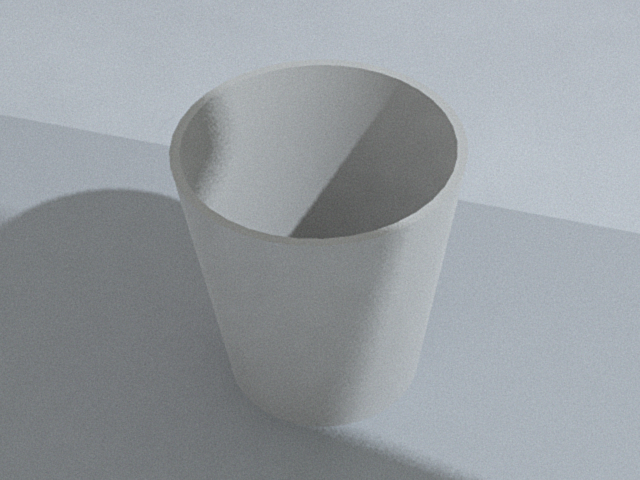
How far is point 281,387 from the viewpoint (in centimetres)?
48.9

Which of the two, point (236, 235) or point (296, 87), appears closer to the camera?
point (236, 235)

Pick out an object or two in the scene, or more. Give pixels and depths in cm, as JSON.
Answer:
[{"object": "cup", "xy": [320, 181], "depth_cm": 51.8}]

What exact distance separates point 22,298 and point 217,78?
0.460 ft

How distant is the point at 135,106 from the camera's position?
628 mm

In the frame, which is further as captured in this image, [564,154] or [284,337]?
[564,154]

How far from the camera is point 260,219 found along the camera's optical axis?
0.518m

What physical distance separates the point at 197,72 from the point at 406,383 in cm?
19.4

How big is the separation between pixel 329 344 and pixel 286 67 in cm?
8.9

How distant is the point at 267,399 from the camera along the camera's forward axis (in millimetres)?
499

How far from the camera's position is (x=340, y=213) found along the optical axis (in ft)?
1.719

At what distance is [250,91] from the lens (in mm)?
494

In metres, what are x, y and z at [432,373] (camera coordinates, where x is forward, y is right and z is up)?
(0.517, 0.036, -0.043)

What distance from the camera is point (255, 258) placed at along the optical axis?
1.453ft

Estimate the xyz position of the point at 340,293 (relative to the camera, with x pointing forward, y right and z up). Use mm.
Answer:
(449, 6, -15)

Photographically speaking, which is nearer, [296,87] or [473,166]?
[296,87]

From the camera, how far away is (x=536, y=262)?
555 millimetres

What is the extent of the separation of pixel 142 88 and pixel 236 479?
0.207 m
